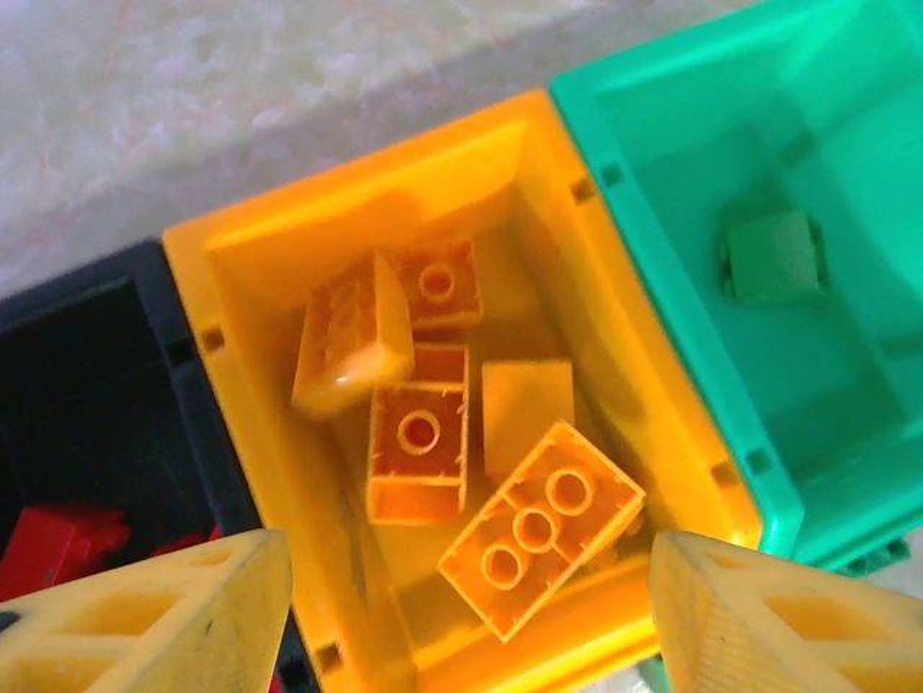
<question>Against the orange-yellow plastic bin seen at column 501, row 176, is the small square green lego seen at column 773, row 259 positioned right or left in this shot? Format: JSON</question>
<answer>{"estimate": "right"}</answer>
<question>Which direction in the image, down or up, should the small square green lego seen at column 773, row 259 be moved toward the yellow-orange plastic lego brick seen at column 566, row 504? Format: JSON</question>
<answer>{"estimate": "down"}</answer>
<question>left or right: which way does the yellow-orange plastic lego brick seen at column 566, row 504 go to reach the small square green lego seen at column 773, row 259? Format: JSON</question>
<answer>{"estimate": "right"}</answer>
